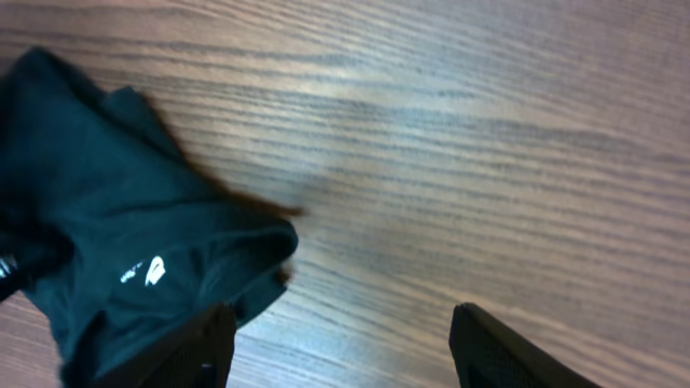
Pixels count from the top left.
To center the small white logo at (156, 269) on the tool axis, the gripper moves 11.4 centimetres left and 6.0 centimetres down.
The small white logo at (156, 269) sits 16.4 centimetres from the gripper's fingertips.
